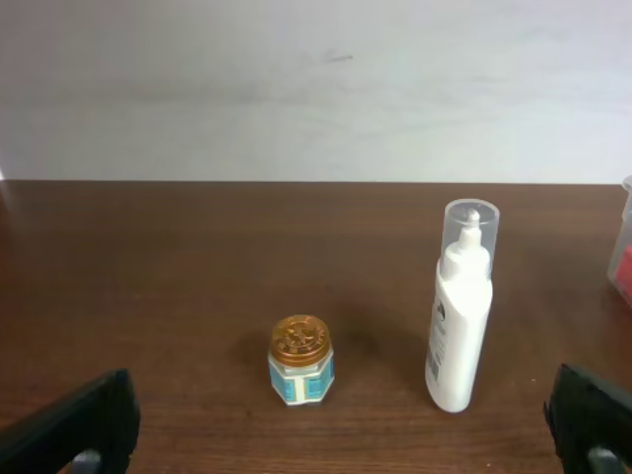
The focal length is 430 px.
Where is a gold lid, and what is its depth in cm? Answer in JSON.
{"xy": [300, 342], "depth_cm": 27.4}
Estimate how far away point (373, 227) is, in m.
0.516
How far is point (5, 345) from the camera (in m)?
0.346
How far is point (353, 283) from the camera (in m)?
0.416
